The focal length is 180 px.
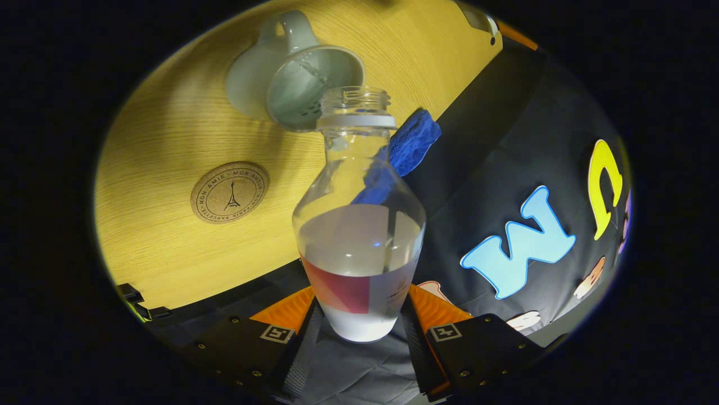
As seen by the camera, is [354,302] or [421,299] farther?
[421,299]

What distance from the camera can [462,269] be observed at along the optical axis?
467 millimetres

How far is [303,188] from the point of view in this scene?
30.3cm

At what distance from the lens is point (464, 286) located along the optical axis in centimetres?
47.3

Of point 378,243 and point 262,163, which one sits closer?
point 378,243

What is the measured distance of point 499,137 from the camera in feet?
1.085

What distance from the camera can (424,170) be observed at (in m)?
0.464

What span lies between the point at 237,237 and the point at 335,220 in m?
0.302

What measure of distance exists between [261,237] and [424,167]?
453mm

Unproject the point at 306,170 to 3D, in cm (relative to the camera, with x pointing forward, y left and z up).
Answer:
(27.0, 8.6, 6.6)

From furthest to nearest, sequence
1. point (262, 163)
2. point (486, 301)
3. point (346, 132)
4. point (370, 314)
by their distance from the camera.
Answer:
point (486, 301) > point (262, 163) > point (370, 314) > point (346, 132)

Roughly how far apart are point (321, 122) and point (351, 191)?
3.6cm

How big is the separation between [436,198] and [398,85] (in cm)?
35.0

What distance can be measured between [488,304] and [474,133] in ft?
2.152

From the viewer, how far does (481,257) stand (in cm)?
42.8

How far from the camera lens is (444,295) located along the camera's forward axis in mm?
517

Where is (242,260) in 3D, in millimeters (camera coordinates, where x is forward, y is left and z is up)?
(341, 282, -144)

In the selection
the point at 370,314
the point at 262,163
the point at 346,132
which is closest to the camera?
the point at 346,132

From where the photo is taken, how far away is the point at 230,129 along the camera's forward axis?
0.124 meters

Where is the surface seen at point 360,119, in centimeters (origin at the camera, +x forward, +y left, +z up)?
(6.1, 0.0, 3.8)

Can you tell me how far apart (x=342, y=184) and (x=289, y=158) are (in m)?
0.187

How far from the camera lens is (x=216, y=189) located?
0.520 ft

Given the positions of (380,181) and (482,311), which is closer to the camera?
(380,181)
